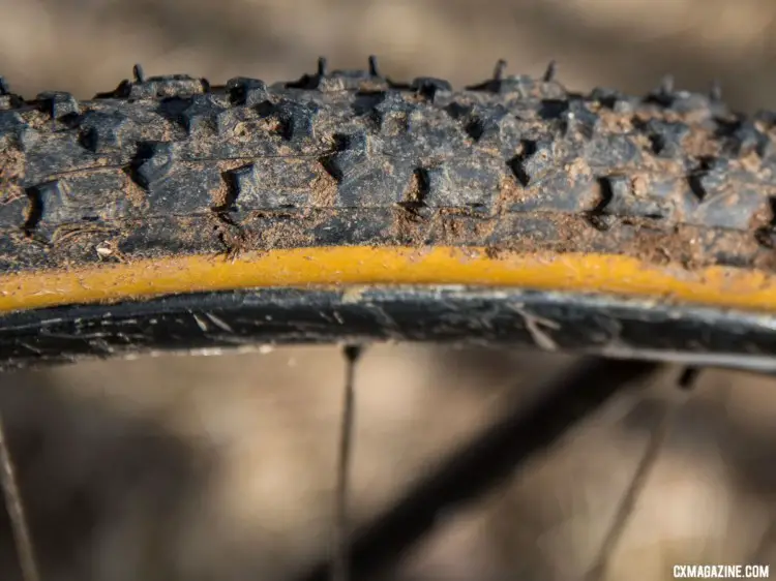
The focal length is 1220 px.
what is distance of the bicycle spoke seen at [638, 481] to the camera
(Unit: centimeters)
It's about 21.6 centimeters away.

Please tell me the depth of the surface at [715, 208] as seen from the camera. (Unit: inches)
The surface at [715, 208] sits about 6.2 inches away.

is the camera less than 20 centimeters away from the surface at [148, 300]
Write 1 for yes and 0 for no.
1

